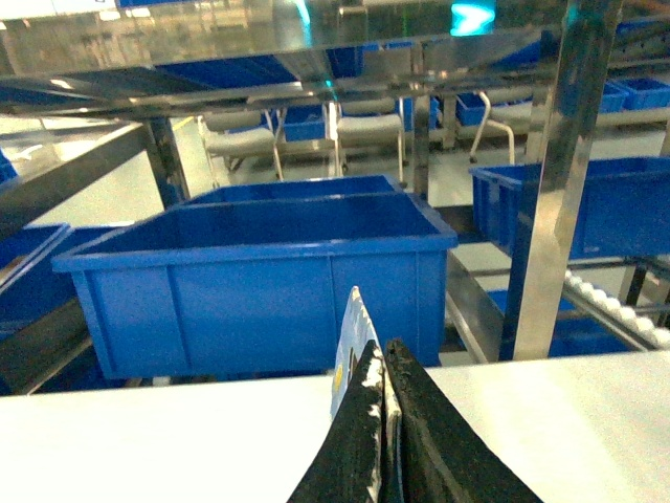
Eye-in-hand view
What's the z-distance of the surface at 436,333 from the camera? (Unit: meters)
0.518 m
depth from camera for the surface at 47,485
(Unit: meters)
0.366 m
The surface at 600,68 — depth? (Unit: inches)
12.3 in
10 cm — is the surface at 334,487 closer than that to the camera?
Yes
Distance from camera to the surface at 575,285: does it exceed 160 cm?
No
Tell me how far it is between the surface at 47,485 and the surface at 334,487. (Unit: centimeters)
43.5 cm
